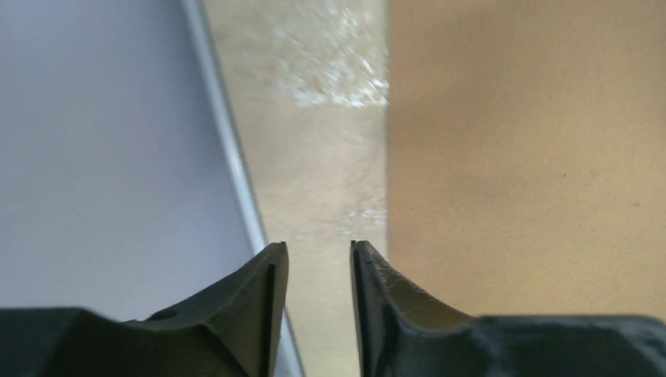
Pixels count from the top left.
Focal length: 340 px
claw tip to the wall rail near (228, 141) distance (inches)	6.4
finger-to-hardboard near (526, 157) gap (inches)	5.9
